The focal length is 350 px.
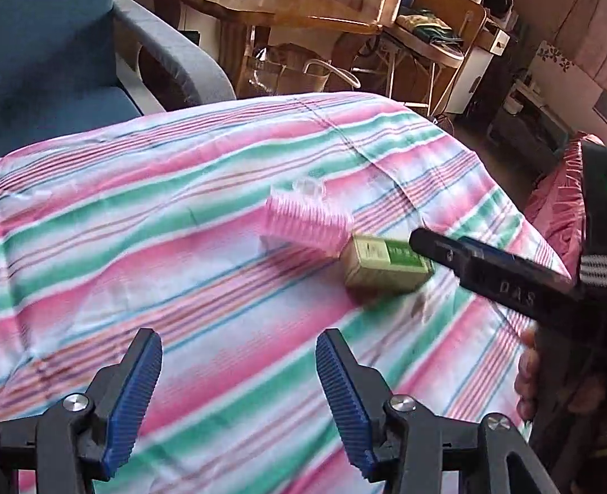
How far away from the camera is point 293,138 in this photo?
35.5 centimetres

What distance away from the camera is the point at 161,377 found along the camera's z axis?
17.7 cm

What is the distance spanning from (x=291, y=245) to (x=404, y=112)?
0.35 metres

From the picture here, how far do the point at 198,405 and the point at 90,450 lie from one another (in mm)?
128

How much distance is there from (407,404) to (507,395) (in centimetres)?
24.1

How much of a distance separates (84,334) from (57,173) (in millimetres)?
152

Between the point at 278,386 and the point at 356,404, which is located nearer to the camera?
the point at 356,404

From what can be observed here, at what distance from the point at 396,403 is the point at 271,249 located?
0.623 feet

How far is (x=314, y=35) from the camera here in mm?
1136

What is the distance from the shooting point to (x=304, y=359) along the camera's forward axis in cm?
21.5

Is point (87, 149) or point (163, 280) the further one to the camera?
point (87, 149)

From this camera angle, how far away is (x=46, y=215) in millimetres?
207

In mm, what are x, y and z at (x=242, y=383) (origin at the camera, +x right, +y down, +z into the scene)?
(-34, 81, 192)

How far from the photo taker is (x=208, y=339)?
201 millimetres

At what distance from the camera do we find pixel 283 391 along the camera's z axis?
197mm

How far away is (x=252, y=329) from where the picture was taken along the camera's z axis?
0.709 ft

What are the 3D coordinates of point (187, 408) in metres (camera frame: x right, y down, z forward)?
(-0.062, 0.091, 0.172)

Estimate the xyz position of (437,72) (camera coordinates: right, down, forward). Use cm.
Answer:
(74.9, -89.6, 156.8)

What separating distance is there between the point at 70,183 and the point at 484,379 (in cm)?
37.9

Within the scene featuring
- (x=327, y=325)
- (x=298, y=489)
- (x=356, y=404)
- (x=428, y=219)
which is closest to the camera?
(x=356, y=404)

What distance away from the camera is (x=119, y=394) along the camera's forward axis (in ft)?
0.24

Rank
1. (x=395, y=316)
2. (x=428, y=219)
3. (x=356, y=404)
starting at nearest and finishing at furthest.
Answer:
1. (x=356, y=404)
2. (x=395, y=316)
3. (x=428, y=219)

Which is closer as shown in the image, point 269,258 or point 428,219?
point 269,258
